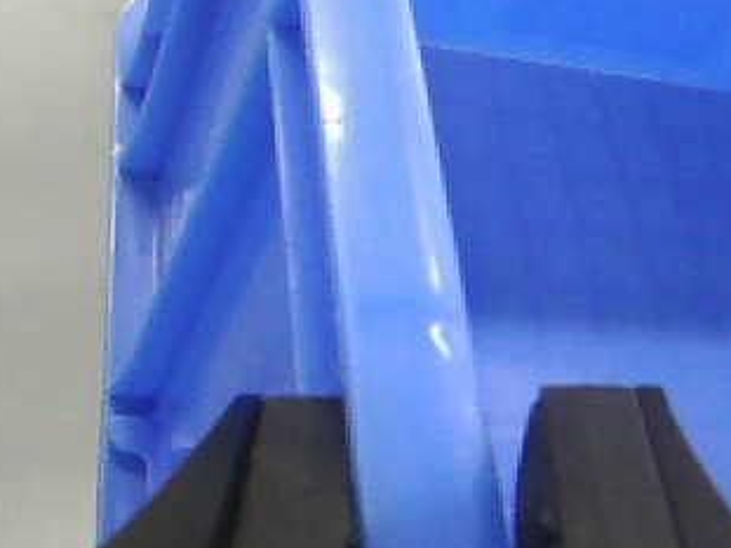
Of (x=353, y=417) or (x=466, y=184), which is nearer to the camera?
(x=353, y=417)

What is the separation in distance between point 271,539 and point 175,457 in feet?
0.76

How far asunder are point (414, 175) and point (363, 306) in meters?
0.01

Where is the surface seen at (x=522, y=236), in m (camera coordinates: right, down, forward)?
(0.048, -0.011, 0.356)

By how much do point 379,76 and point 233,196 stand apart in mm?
90

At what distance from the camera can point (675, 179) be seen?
1.259 ft

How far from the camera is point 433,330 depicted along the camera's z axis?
11.1 centimetres

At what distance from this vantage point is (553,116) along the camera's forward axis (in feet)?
1.24

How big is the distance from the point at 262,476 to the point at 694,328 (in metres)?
0.28

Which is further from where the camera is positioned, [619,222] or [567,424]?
[619,222]

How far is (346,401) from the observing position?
0.382 feet

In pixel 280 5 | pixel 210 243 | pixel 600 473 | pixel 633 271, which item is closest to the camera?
pixel 600 473

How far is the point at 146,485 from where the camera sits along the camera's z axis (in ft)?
1.12

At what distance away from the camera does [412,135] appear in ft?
0.42

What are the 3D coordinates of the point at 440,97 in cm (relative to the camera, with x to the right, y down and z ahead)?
(2.6, -6.1, 40.0)

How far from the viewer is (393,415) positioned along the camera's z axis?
0.12 meters

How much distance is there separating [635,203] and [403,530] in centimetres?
28.2

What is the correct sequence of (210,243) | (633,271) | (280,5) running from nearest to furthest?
(280,5), (210,243), (633,271)

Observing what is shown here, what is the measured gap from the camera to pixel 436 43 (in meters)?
0.40

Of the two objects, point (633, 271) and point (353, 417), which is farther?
point (633, 271)

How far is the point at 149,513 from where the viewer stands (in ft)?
0.31

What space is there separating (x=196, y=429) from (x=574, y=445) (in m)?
0.20

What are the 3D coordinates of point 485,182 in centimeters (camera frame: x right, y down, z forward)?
(3.8, -2.9, 36.3)
